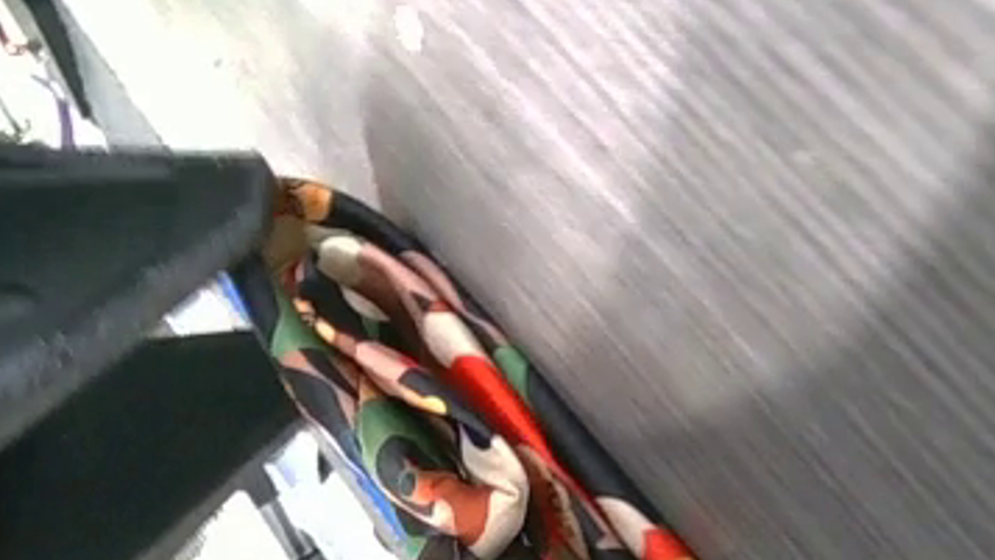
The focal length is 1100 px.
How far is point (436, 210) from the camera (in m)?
0.144
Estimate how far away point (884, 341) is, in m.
0.075
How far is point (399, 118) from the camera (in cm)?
13.6
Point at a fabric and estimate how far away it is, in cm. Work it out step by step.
Position in the image: (386, 352)
Opposite edges: (435, 531), (571, 412)
Span in the image = sqrt((571 - 435)^2 + (531 - 412)^2) = 181 px
True span ≈ 2.3 cm
Depth = focal length * true span / span in the image = 1100 * 2.3 / 181 = 14.0 cm
